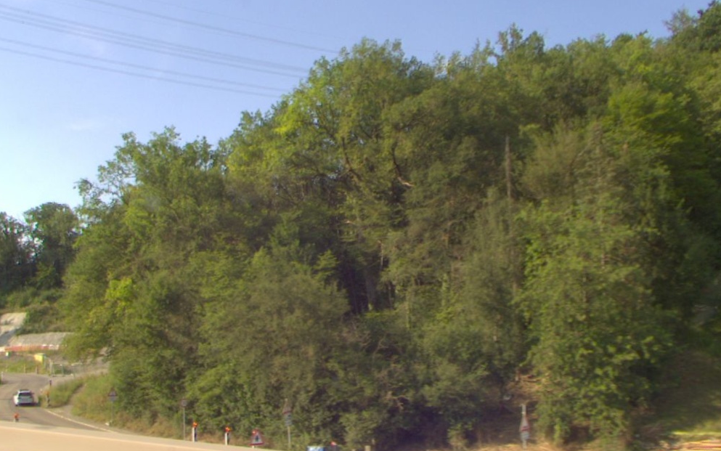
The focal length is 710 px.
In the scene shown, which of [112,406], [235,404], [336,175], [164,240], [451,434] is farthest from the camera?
[336,175]

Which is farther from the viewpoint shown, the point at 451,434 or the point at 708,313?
the point at 708,313

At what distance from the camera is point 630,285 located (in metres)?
38.8

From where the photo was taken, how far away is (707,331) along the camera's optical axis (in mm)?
43619

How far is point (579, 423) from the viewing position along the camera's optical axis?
3684cm

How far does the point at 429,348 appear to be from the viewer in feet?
121

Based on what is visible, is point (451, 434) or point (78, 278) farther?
point (78, 278)

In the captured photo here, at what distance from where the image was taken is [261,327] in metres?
37.3

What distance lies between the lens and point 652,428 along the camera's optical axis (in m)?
34.9

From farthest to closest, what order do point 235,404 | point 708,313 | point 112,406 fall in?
point 112,406
point 708,313
point 235,404

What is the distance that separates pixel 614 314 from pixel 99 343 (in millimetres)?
49400

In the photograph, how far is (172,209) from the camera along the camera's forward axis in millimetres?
58026

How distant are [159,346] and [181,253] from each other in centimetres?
741

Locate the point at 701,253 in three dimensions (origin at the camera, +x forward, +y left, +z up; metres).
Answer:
(48.41, -22.19, -1.92)

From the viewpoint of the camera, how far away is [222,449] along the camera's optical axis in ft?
140

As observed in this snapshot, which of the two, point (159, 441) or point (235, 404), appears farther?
point (159, 441)

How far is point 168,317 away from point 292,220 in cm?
1436

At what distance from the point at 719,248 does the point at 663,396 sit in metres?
18.8

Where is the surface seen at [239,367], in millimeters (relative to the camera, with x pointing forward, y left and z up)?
(41714, 7265, -8136)

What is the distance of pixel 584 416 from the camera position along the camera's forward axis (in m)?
37.4

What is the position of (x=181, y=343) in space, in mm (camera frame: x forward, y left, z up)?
(47394, 12252, -7651)

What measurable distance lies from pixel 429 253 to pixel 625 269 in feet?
57.0

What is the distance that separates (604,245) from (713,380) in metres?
9.72
